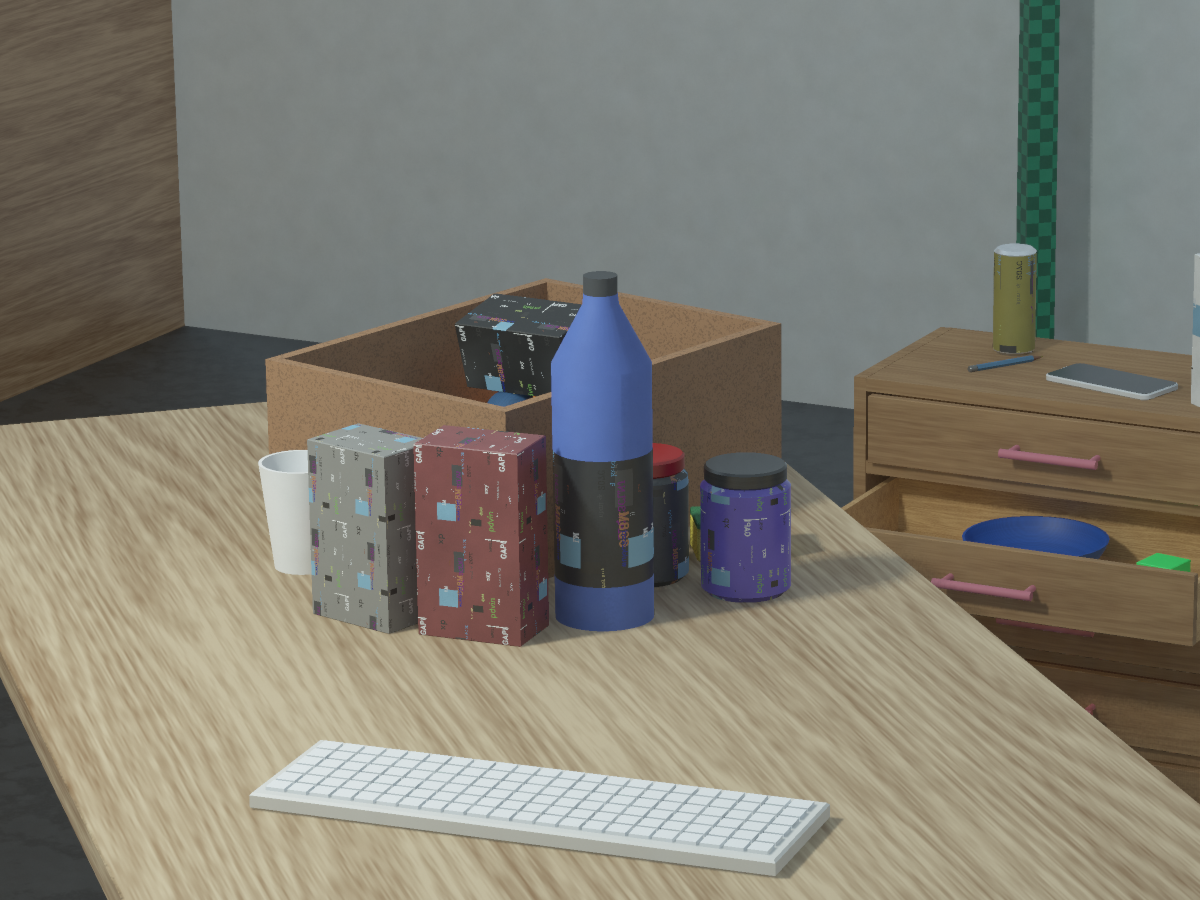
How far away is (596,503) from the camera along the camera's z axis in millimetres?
3690

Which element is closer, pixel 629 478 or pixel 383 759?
pixel 383 759

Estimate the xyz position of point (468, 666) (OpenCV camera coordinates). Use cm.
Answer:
(-11.3, 18.6, 363.6)

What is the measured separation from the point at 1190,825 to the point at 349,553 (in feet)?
2.784

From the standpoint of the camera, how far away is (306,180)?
7.503 m

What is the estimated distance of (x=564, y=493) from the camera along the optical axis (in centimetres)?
370.4

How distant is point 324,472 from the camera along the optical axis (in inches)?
146.81

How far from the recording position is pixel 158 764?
11.200 feet

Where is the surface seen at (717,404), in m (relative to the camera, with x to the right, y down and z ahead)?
(0.111, -0.043, 4.019)

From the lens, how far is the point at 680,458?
150.58 inches

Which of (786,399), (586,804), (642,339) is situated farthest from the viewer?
(786,399)

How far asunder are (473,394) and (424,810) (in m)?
0.980

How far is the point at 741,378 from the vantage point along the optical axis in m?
4.041

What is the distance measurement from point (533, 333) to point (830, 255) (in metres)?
3.096

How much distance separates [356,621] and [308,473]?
13.7 cm

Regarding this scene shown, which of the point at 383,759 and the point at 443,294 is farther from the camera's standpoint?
the point at 443,294

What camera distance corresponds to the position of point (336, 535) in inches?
147.12

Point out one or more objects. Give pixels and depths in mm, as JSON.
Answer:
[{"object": "jar", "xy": [745, 527], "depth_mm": 3769}, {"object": "bottle", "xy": [602, 467], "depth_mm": 3681}]
